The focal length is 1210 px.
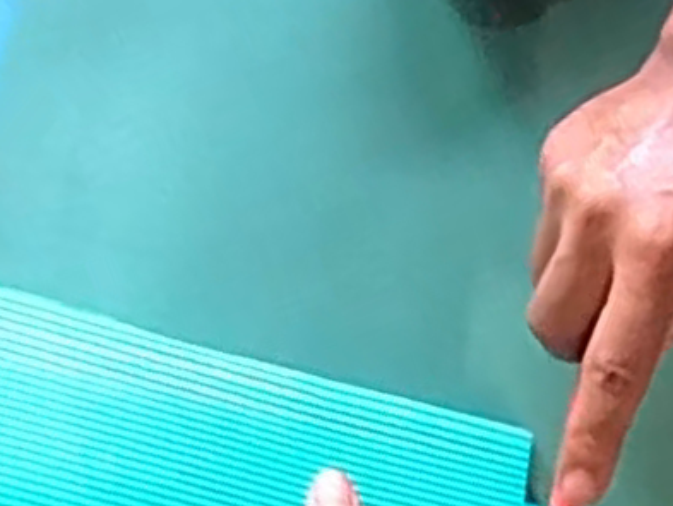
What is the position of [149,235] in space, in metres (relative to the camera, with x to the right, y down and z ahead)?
(-0.081, -0.008, 0.527)

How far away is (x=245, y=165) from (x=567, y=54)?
0.509ft

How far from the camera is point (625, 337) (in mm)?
409

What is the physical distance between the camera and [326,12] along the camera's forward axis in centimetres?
58.6

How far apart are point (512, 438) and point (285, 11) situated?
24.0 centimetres

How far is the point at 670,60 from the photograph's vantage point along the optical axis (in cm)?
44.3

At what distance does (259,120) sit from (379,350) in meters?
0.130

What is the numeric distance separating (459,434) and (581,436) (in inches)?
3.12

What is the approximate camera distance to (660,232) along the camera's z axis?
40.6cm

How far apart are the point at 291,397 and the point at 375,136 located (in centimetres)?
12.8

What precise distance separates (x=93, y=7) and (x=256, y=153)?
125 mm

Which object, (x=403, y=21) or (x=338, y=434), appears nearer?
(x=338, y=434)

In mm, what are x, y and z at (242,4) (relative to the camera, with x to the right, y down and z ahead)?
(-46, -123, 594)

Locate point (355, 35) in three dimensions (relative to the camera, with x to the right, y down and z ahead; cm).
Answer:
(0.9, -10.5, 57.6)

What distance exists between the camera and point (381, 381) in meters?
0.492

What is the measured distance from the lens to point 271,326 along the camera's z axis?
1.637 ft

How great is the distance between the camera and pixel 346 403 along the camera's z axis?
489mm

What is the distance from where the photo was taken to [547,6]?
1.826 ft

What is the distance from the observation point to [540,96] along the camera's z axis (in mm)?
539

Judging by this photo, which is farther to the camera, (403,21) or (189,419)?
(403,21)
